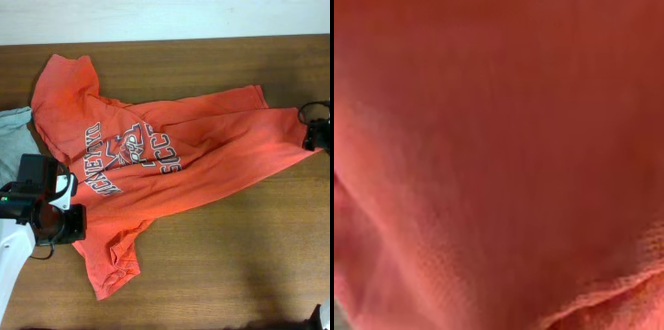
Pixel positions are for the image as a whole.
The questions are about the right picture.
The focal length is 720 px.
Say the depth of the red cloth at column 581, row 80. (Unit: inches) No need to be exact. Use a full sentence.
The red cloth at column 581, row 80 lies at roughly 6 in from the camera.
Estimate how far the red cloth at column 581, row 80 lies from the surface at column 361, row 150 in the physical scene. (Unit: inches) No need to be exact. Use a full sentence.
The vector from the surface at column 361, row 150 to the red cloth at column 581, row 80 has a length of 2 in.
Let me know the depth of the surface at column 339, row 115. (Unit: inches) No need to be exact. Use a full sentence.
The surface at column 339, row 115 sits 6 in from the camera.
